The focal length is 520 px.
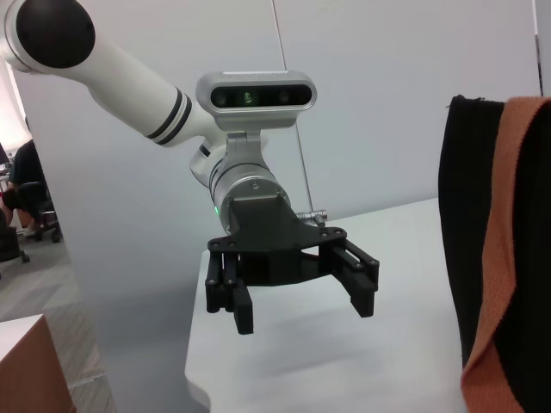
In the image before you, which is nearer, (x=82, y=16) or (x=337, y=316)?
(x=82, y=16)

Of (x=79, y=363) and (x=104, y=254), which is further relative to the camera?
(x=79, y=363)

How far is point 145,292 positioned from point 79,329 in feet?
6.292

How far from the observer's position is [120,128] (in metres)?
0.803

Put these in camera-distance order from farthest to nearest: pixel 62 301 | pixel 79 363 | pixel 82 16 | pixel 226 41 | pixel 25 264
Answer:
pixel 25 264
pixel 62 301
pixel 79 363
pixel 226 41
pixel 82 16

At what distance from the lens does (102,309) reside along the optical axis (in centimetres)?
86.9

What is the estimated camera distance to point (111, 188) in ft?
2.703

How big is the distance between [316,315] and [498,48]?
571 mm

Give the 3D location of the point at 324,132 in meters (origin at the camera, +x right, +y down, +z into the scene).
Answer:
(0.068, -0.121, 0.833)

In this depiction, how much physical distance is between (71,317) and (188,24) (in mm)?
2387

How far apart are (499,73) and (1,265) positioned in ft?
14.363

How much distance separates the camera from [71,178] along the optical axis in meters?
0.814

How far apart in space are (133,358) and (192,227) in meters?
0.253

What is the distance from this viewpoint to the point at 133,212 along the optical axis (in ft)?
2.743

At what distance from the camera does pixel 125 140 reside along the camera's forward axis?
80.8 cm

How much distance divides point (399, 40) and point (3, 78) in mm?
3917

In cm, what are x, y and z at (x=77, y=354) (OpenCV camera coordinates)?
(-89.3, 64.3, 229.7)

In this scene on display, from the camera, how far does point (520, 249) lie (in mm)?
261

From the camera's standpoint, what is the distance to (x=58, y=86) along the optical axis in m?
0.781

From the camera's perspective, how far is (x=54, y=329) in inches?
104.50

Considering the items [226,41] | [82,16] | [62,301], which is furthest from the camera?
[62,301]

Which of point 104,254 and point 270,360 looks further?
point 104,254

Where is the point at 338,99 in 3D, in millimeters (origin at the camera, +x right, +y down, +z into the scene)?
(90, -171, 823)
